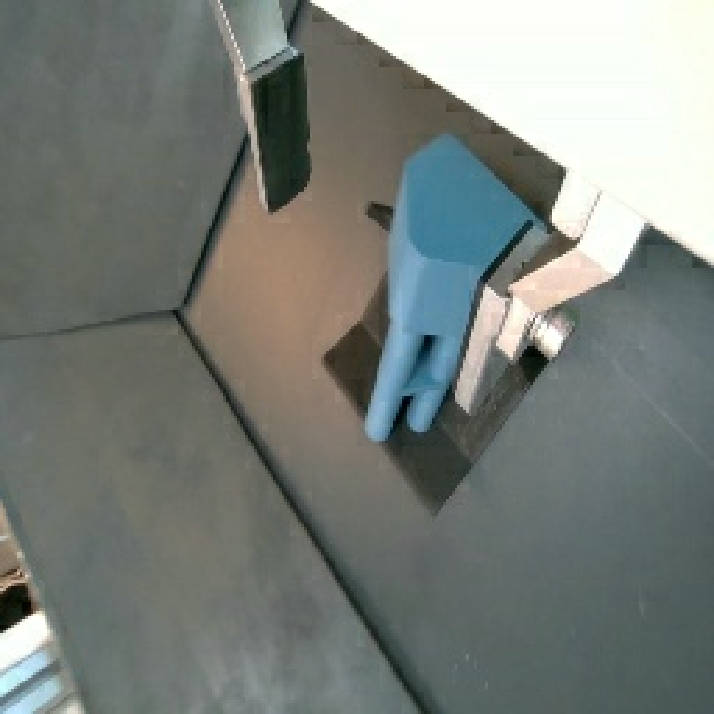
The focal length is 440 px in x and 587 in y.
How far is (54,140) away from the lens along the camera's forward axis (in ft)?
1.254

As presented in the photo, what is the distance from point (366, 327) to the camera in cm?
34.5

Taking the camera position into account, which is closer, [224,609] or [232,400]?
[224,609]

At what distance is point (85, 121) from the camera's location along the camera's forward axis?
0.377m

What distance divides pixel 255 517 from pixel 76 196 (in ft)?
0.920

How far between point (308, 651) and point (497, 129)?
1.100ft

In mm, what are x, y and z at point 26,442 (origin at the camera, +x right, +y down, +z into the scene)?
(-316, 63, 422)

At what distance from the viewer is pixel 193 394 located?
1.439ft

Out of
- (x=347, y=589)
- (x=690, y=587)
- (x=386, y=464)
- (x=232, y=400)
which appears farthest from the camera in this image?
(x=232, y=400)

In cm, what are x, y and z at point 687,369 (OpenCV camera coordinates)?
(19.3, 0.5, 24.6)

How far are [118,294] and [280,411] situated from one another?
0.655 feet

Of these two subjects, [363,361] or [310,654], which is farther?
[310,654]

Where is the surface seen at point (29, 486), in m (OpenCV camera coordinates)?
(-0.302, 0.092, 0.408)

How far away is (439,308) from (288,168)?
0.276 feet

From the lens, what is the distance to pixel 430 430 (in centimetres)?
31.8

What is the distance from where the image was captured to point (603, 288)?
26.4 cm

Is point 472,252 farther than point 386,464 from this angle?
No

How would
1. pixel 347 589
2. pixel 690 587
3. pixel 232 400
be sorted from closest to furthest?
1. pixel 690 587
2. pixel 347 589
3. pixel 232 400

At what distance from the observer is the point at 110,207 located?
0.411 m

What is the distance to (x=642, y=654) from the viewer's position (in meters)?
0.271

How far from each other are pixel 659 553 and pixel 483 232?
0.197 metres

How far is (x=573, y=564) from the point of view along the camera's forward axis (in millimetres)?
288

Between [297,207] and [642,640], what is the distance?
34.3 centimetres
